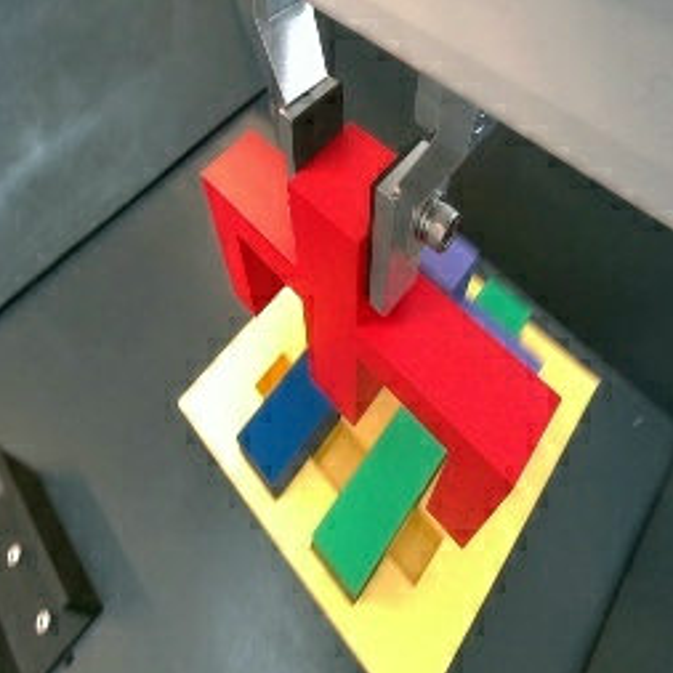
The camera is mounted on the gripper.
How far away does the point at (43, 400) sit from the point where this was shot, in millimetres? 377 mm.
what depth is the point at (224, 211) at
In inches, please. 7.5 in.
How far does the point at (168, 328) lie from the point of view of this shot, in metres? 0.406 m.
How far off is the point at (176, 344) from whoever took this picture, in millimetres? 398 mm.
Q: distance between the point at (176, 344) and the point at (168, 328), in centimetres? 1.8 cm.
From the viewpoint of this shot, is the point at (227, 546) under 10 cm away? No.
